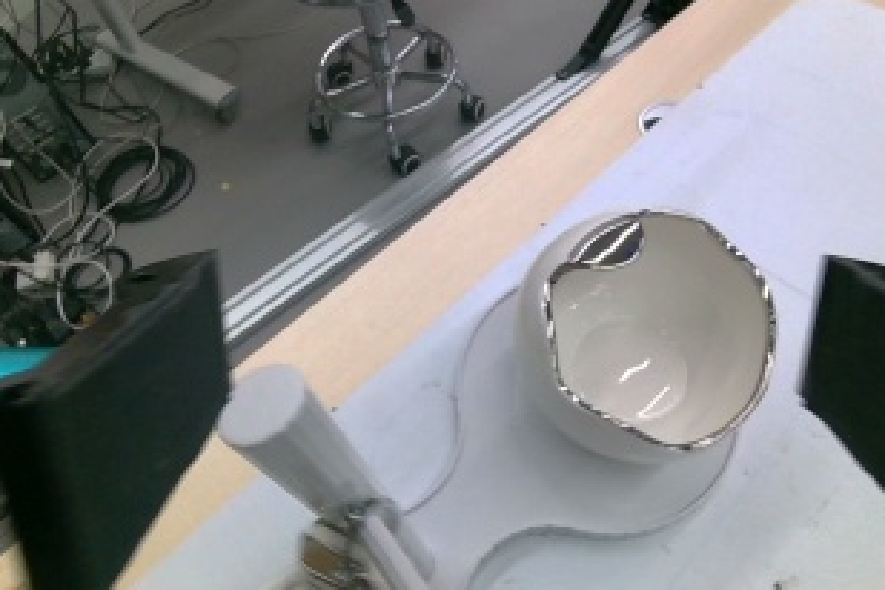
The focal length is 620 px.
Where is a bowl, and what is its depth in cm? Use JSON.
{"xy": [642, 316], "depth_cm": 37.7}
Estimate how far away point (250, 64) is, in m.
1.616
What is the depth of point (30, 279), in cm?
124.1
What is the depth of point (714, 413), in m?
0.323
